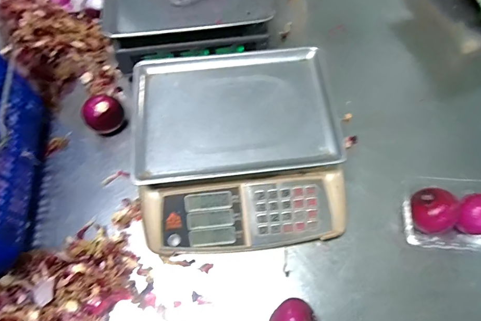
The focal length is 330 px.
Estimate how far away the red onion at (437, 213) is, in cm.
56.7
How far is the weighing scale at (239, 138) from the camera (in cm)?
59.2
